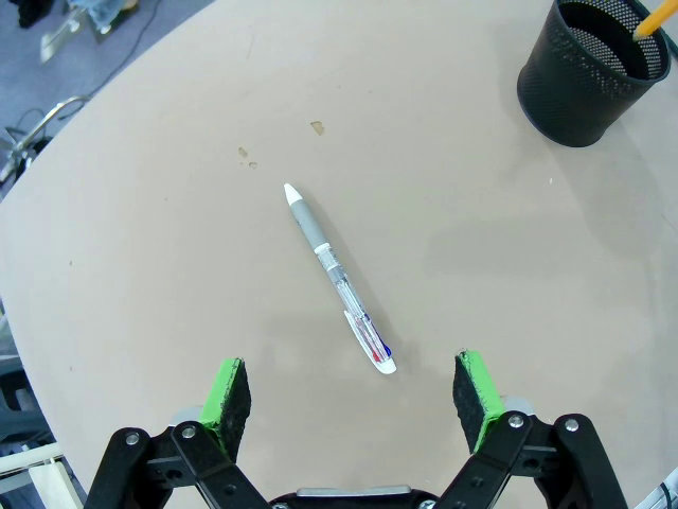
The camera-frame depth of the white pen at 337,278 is 24.2 cm.
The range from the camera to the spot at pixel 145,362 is 26.4 cm.
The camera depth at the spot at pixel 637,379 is 21.2 cm.
